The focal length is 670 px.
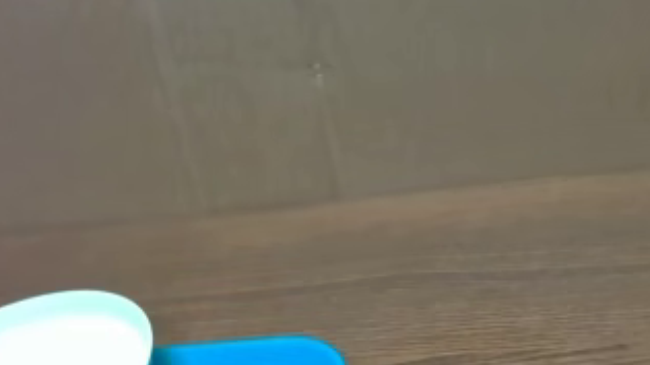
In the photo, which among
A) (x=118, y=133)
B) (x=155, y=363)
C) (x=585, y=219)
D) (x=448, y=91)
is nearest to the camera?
(x=155, y=363)

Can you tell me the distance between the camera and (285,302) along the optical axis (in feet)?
1.661

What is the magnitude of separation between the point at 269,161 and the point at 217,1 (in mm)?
155

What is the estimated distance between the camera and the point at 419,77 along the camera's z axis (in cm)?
60.4

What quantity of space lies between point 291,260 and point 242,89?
7.11 inches

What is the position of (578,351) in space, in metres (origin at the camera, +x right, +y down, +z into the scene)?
(0.151, 0.100, 0.376)

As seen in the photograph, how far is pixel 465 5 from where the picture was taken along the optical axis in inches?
22.43

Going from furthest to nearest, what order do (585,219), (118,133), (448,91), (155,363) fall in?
1. (118,133)
2. (448,91)
3. (585,219)
4. (155,363)

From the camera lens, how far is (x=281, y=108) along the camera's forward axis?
2.123 ft

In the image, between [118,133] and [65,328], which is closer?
[65,328]

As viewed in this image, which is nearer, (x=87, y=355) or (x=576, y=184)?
(x=87, y=355)

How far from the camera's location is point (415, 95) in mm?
610

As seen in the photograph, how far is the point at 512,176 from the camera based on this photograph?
616 millimetres

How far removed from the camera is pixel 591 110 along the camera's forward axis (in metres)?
0.574

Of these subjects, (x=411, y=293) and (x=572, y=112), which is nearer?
(x=411, y=293)

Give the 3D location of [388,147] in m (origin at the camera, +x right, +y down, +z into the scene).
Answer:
(0.063, -0.033, 0.636)

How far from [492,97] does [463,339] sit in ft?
0.853

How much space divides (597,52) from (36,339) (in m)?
0.488

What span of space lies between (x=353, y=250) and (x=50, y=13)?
1.192 ft

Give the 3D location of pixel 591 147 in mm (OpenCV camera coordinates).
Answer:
(244, -33, 587)

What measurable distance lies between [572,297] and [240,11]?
38.4cm

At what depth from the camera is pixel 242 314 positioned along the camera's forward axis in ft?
1.646

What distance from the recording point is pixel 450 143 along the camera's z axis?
24.37 inches
